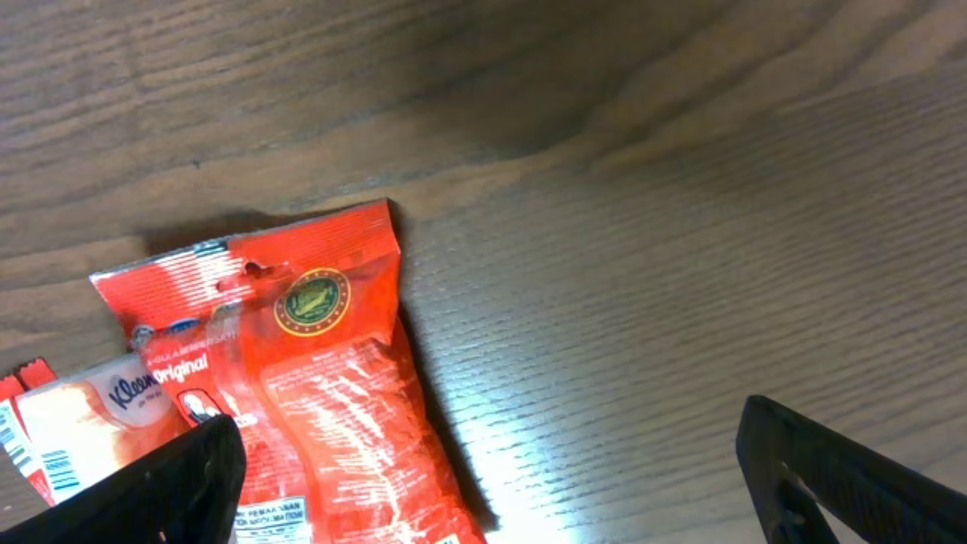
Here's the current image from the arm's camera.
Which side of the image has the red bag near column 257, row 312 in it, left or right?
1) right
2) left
2)
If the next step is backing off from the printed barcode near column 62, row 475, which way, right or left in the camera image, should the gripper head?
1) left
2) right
2)
